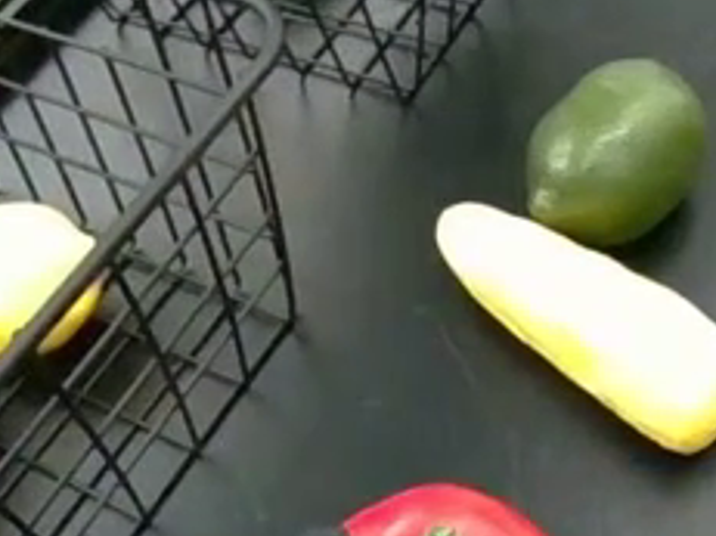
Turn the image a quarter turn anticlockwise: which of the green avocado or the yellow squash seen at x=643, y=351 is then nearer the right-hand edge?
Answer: the yellow squash
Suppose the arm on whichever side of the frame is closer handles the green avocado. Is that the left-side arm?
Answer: no
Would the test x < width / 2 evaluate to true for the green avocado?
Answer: no
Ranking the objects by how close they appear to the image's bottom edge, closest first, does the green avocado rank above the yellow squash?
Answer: no
